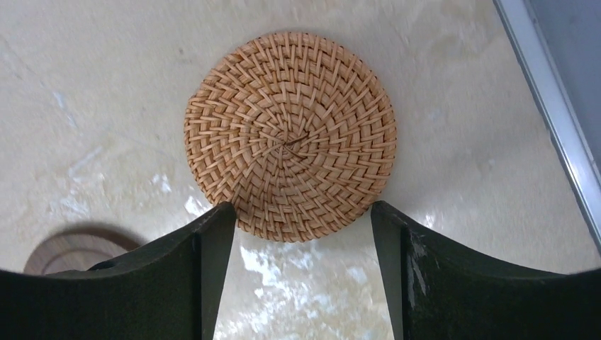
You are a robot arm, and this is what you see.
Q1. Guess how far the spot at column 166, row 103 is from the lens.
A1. Around 15.0 centimeters.

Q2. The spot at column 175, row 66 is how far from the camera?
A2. Around 14.6 centimeters.

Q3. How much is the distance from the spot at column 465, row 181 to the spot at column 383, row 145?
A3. Around 4.5 centimeters.

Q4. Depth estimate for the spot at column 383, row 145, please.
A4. Around 14.0 centimeters.

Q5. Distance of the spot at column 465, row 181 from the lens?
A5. Around 14.7 centimeters.

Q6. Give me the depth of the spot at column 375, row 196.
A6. Around 14.5 centimeters.

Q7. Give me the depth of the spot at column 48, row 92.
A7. Around 15.4 centimeters.

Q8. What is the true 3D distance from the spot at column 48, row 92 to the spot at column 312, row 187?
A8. Around 14.2 centimeters.

